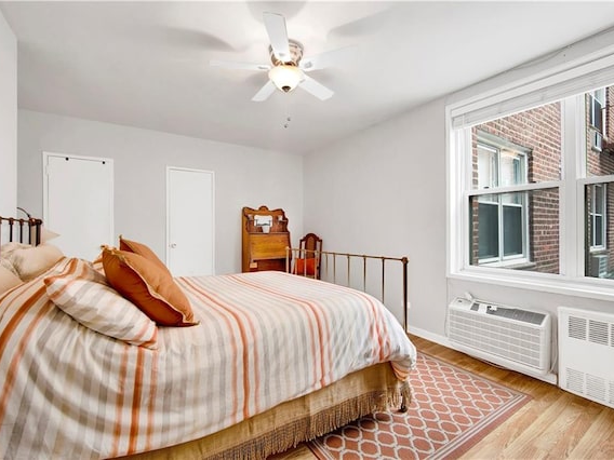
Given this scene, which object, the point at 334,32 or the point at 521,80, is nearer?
the point at 334,32

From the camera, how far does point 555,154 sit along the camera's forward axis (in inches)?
92.2

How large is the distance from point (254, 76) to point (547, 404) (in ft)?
10.7

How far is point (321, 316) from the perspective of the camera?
149cm

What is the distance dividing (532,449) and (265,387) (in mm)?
1449

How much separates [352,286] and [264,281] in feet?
7.22

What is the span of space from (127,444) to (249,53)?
93.9 inches

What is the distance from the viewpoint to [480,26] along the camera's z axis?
190 centimetres

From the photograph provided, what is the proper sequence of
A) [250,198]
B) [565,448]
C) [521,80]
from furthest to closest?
[250,198]
[521,80]
[565,448]

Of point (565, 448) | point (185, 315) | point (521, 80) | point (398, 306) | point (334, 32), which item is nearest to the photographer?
point (185, 315)

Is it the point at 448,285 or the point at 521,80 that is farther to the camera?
the point at 448,285

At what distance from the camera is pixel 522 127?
2587 millimetres

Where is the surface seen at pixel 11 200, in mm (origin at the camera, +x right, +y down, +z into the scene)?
(-2010, -203, 1959)

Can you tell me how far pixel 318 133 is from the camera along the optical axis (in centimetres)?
400

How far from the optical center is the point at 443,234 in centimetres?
292

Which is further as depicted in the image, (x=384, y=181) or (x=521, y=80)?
(x=384, y=181)

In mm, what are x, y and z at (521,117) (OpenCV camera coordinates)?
(1910, -1008, 2593)

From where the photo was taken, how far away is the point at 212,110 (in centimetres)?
321

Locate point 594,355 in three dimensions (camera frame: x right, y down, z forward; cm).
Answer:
(189, 83, 192)

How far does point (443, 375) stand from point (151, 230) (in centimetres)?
369

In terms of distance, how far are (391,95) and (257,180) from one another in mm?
2481

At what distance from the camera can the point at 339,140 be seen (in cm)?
429

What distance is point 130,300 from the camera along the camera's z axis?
49.3 inches
